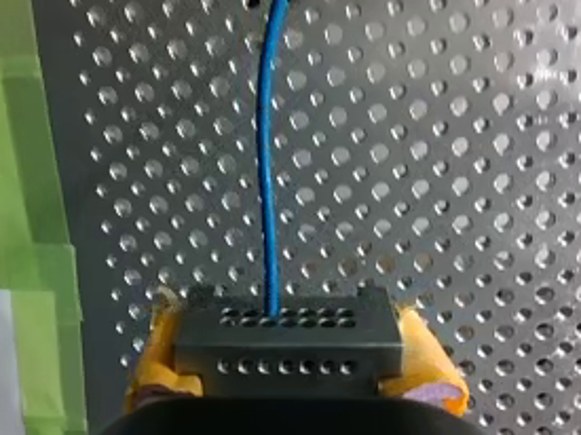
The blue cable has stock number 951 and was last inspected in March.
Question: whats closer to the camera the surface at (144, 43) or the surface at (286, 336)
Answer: The surface at (286, 336).

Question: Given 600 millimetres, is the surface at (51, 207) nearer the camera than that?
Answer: Yes.

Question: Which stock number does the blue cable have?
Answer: The blue cable's stock number is 951.

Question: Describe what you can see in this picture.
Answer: A blue cable runs down over a shiny metal surface covered in raised dots to a dark block with rows of holes, with orange material on either side and green tape along the left edge.

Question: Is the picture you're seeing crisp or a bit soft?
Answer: A bit soft.

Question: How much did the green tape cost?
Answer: I can't tell the tape's price from a photo.

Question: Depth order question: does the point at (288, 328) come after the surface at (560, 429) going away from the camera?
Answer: No.

